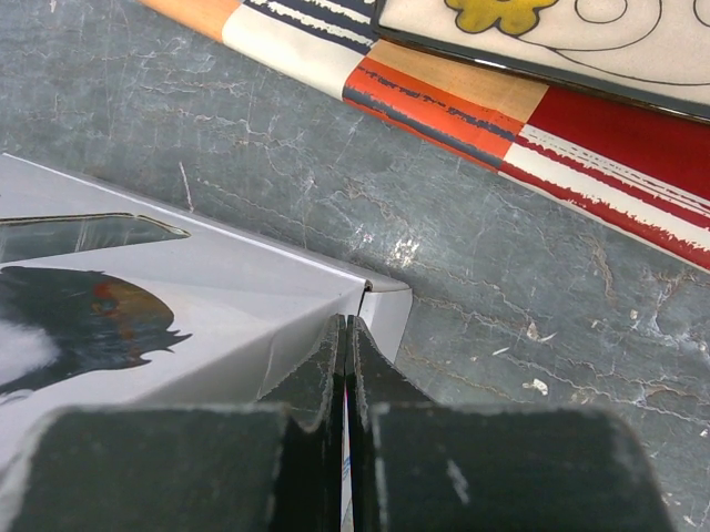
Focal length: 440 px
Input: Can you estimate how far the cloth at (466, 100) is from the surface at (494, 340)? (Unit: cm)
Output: The vector from the surface at (494, 340) to the cloth at (466, 100) has a length of 11.7 cm.
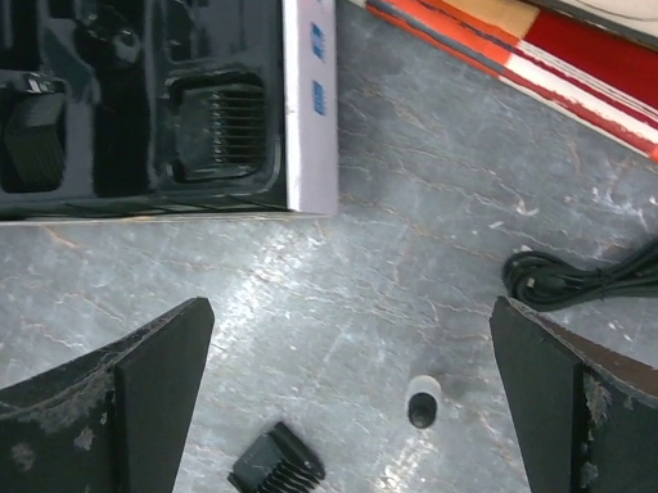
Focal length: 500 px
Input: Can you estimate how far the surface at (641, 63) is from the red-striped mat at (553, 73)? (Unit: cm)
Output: The vector from the red-striped mat at (553, 73) to the surface at (641, 63) has a length of 5.2 cm.
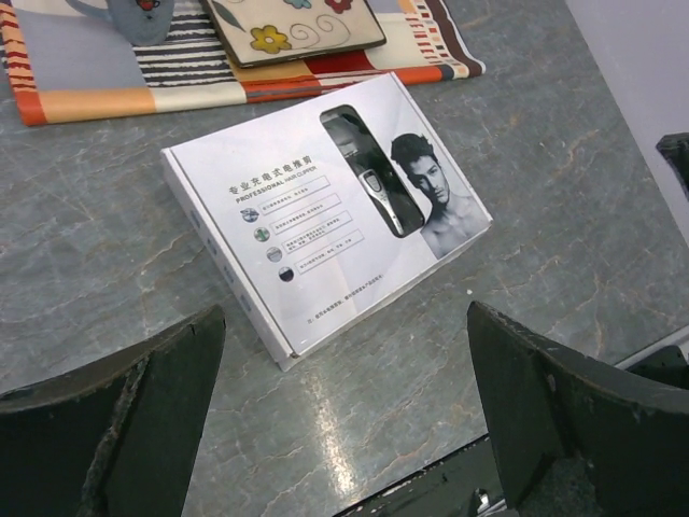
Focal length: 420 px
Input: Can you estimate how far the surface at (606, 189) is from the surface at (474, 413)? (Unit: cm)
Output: The vector from the surface at (474, 413) to the surface at (606, 189) has a length of 43.6 cm.
